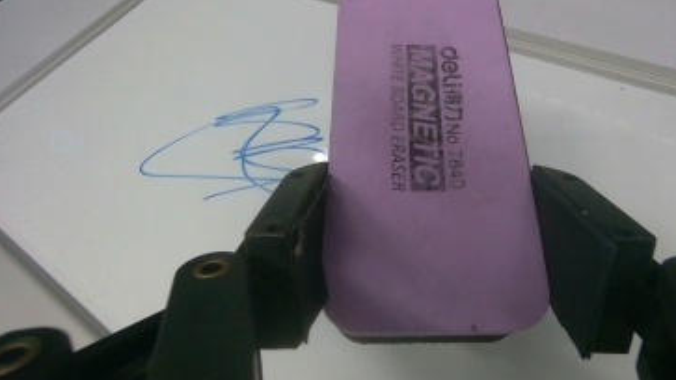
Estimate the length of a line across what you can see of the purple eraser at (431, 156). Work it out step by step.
Real size ≈ 4.7 cm
Edge pixels: (330, 160), (526, 153)
Size in the image = √((526 - 330)² + (160 - 153)²) = 196 px
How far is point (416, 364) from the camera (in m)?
0.16
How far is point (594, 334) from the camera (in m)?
0.07
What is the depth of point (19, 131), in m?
0.27
